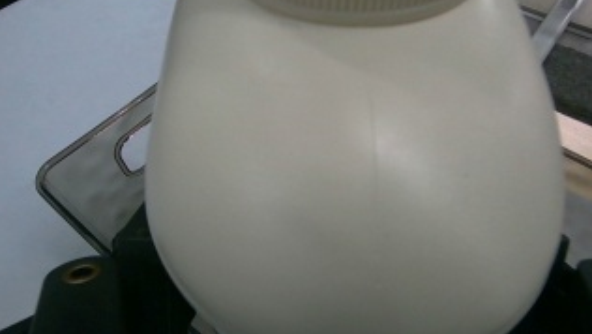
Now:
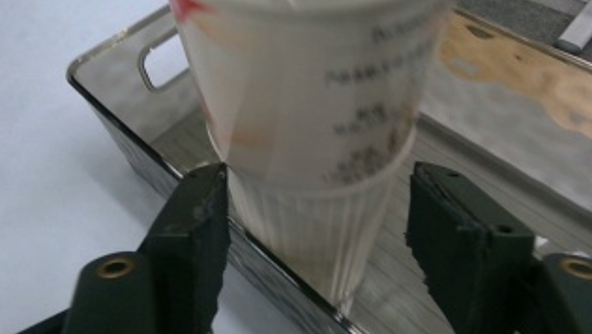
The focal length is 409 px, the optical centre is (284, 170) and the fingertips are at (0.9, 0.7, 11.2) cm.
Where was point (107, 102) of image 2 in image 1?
[78, 199]
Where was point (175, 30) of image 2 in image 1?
[151, 119]
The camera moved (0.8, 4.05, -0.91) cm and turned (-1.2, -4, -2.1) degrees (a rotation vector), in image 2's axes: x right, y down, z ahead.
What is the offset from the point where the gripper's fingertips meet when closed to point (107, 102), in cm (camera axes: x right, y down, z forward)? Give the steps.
Match in image 1: (78, 199)
Lens distortion: small
Without the rotation = (78, 199) rotated by (1.2, 4, 2.1) degrees = (112, 183)
Shift in y = 183 - 102 = 81 px
Pixels from centre = 183 - 170 = 13 px
Depth = (focal length * move down - pixels from centre * move ahead) / shift = (409 * 4.05 - 13 * (-0.91)) / 81 = (1656.45 - (-11.83)) / 81 = 1668.28 / 81 = 20.6 cm
Right of the camera = (x - centre x) * depth / focal length = (107 - 284) * 20.6 / 409 = -8.9 cm
Down from the camera = (y - centre y) * depth / focal length = (102 - 170) * 20.6 / 409 = -3.4 cm
From the fingertips = (right, down, depth) - fingertips = (-8.9, -3.4, 20.6) - (0.9, 0.7, 11.2) = (-9.8, -4.1, 9.4) cm
If I closed now, would that point be between the fingertips? no
